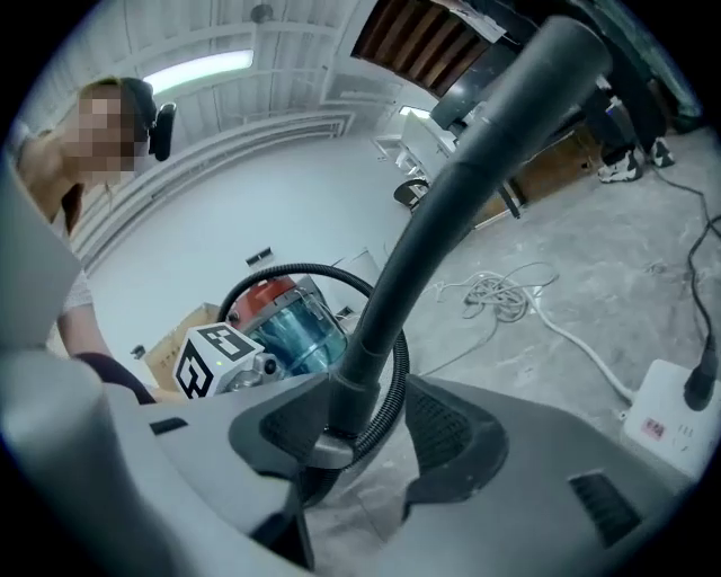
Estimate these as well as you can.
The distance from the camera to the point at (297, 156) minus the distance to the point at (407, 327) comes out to 4.6ft.
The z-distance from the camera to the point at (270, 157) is 6.2ft.
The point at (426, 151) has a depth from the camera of 9.0ft.
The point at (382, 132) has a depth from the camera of 9.5ft.
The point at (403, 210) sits 8.4ft from the camera.
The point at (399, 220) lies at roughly 8.1ft from the camera.
